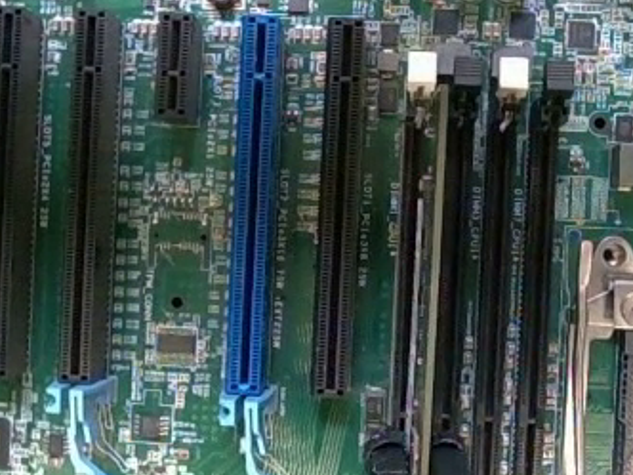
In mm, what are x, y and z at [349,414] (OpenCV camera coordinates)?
(8, 44, 185)

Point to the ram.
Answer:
(435, 283)

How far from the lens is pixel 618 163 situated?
0.578ft

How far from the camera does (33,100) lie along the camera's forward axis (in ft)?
0.621

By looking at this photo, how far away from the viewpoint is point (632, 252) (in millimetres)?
179

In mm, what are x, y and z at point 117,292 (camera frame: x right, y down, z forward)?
(-50, 14, 191)

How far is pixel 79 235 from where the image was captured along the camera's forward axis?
0.602ft

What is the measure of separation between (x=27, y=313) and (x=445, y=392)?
0.105 metres

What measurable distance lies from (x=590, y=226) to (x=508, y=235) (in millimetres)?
21

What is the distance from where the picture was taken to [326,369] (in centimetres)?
17.7

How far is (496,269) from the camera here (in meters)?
0.179

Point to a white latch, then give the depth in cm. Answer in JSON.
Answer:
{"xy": [420, 71], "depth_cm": 16.7}

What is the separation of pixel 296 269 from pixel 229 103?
0.045 meters

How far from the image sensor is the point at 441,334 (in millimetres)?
181

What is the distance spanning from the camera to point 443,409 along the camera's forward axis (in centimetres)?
18.1

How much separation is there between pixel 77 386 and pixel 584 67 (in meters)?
0.144
